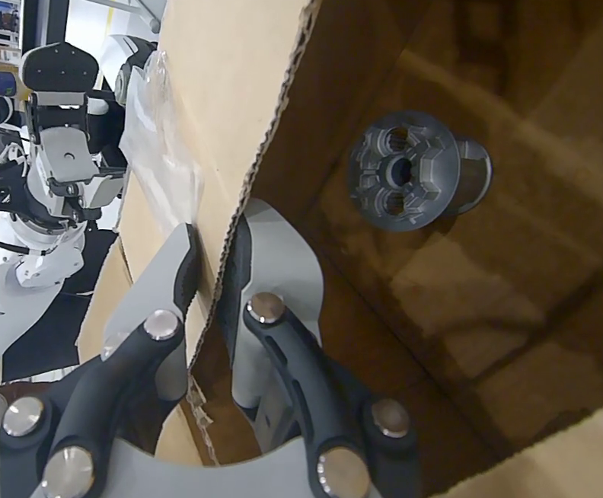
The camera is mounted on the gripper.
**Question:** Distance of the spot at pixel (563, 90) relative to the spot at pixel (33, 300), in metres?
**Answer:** Roughly 0.502 m in a straight line.

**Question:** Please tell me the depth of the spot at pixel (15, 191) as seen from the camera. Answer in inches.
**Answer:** 11.5 in.

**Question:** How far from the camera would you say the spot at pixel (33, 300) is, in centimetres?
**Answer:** About 38.6 cm from the camera.

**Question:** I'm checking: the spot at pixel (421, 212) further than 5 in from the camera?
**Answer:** Yes.

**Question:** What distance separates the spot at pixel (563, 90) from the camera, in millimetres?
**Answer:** About 181 mm from the camera.

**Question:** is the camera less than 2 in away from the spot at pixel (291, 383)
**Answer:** No.

